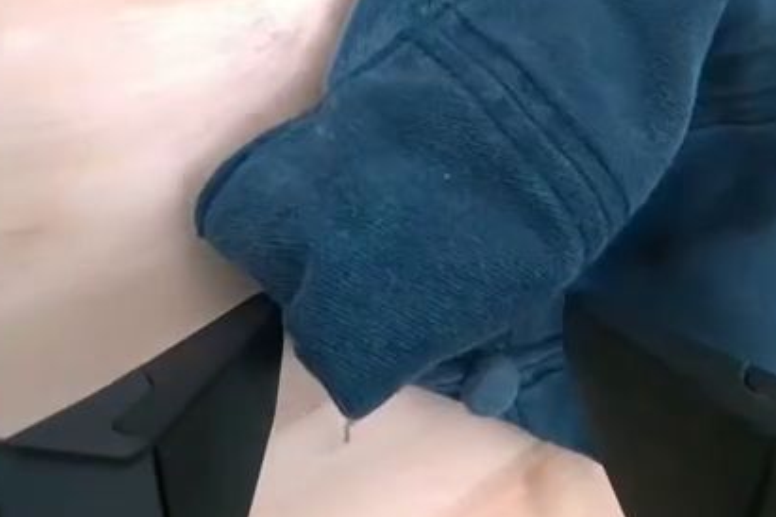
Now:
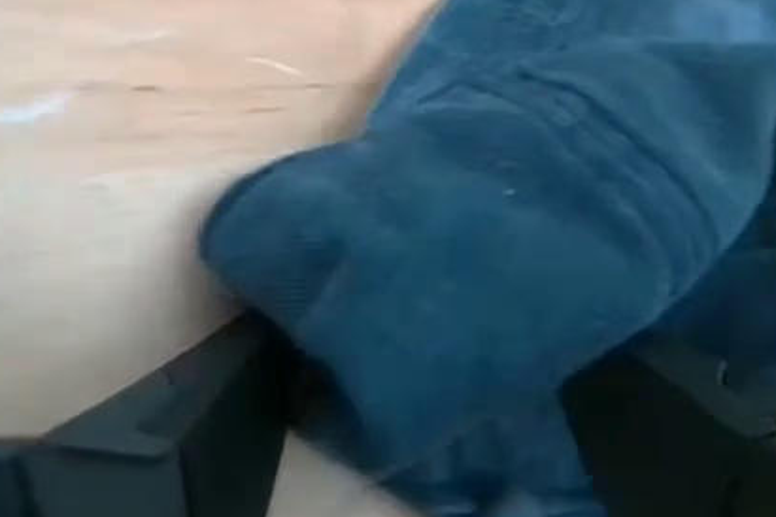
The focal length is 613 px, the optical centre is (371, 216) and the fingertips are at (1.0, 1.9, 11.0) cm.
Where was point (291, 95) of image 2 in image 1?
out of view
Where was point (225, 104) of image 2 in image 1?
out of view
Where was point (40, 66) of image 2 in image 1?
out of view
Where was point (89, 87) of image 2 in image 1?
out of view
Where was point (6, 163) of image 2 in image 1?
[42, 3]
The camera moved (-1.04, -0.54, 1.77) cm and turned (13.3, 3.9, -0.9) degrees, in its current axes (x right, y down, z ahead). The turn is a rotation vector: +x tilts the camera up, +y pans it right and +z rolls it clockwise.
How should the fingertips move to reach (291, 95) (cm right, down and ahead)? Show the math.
Match in image 1: out of view, so can't triangulate
Depth by eye ≈ 12.1 cm
Right of the camera = (x - centre x) × depth / focal length = (291 - 371) × 12.1 / 613 = -1.6 cm
Down from the camera = (y - centre y) × depth / focal length = (95 - 216) × 12.1 / 613 = -2.4 cm
From the fingertips = (right, down, depth) - fingertips = (-1.6, -2.4, 12.1) - (1.0, 1.9, 11.0) = (-2.6, -4.3, 1.1) cm
Between the fingers? no
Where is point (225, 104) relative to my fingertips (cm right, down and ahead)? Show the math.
Match in image 1: out of view, so can't triangulate
Depth by eye ≈ 11.3 cm
Right of the camera = (x - centre x) × depth / focal length = (225 - 371) × 11.3 / 613 = -2.7 cm
Down from the camera = (y - centre y) × depth / focal length = (104 - 216) × 11.3 / 613 = -2.1 cm
From the fingertips = (right, down, depth) - fingertips = (-2.7, -2.1, 11.3) - (1.0, 1.9, 11.0) = (-3.7, -4.0, 0.3) cm
Between the fingers? no
